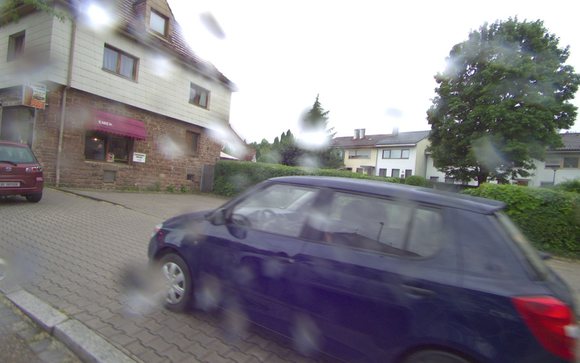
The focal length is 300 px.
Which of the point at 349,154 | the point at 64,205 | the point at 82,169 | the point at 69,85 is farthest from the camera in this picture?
the point at 349,154

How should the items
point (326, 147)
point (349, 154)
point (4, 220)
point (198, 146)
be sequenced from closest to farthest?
point (4, 220) → point (198, 146) → point (326, 147) → point (349, 154)

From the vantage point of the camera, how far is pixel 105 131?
40.3 feet

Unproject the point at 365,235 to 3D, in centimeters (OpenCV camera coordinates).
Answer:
(69, 41, 274)

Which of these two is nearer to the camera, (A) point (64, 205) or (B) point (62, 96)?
(A) point (64, 205)

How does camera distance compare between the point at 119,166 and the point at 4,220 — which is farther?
the point at 119,166

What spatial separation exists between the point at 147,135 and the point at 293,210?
13.3 meters

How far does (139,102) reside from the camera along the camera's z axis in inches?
549

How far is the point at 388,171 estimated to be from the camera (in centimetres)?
4283

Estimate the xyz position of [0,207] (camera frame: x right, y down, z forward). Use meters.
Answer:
(-6.88, 0.39, 7.05)

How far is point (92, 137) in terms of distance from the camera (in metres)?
12.8

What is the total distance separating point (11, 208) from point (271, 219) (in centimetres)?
734

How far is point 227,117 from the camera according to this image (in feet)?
63.2

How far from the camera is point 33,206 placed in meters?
7.56

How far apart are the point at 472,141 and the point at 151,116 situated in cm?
2239

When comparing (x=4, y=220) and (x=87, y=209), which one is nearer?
(x=4, y=220)

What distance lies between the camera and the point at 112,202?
8.93m

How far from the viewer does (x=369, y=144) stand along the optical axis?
146ft

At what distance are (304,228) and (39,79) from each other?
511 inches

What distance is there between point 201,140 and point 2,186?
441 inches

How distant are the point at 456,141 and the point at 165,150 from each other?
2235cm

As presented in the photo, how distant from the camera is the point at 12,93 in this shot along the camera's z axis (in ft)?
42.0

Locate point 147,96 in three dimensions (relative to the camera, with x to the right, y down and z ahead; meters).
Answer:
(-6.90, -4.28, 14.27)
